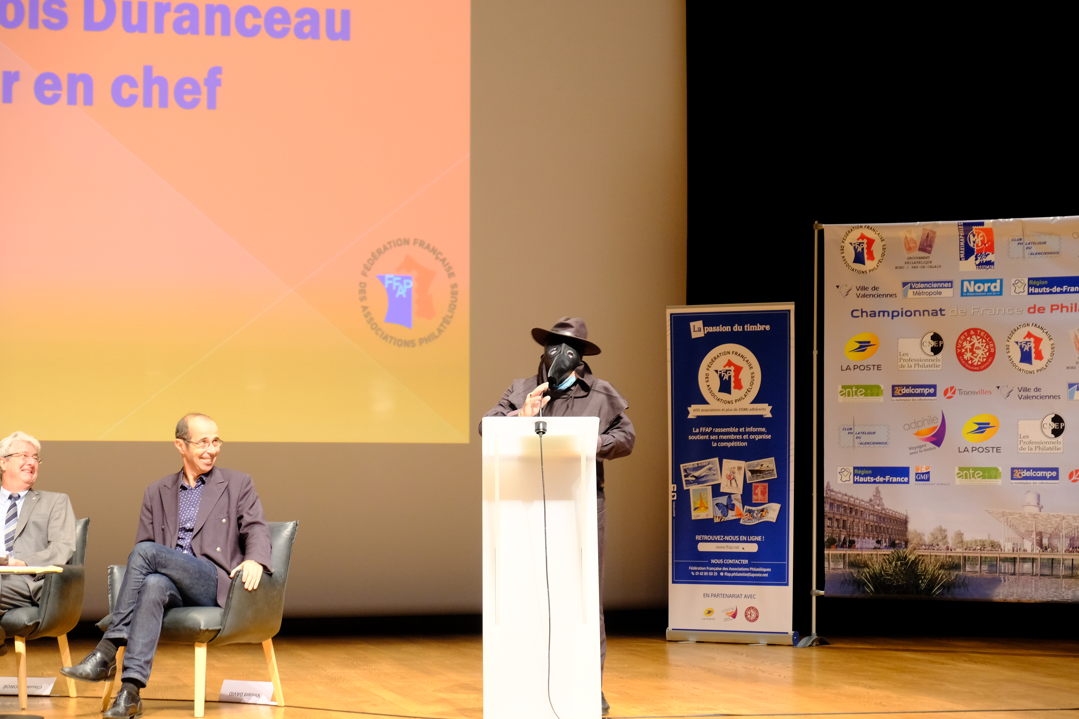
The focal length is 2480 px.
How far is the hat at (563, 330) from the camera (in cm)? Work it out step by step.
Endpoints: (531, 333), (600, 349)
Real size ≈ 30.1 cm
Size in pixels = √((600 − 531)² + (349 − 333)²) = 71 px
Depth = focal length × real size / size in pixels = 2480 × 30.1 / 71 = 1051.4 cm
